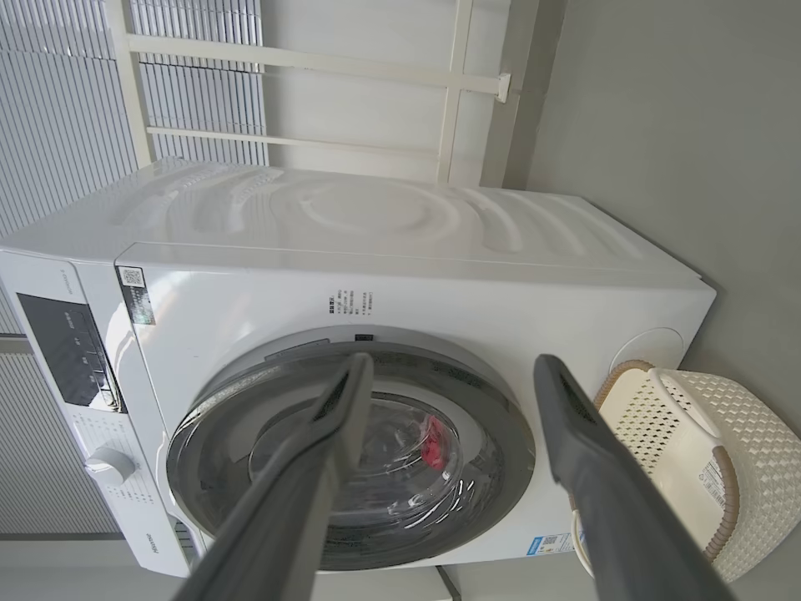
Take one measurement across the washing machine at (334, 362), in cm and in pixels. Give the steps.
True span: about 80.9 cm
Edge pixels: (42, 372), (684, 351)
Span in the image = sqrt((684 - 42)^2 + (372 - 351)^2) = 642 px
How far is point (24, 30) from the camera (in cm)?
102.8
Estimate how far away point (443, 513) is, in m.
0.67
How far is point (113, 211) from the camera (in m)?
0.50
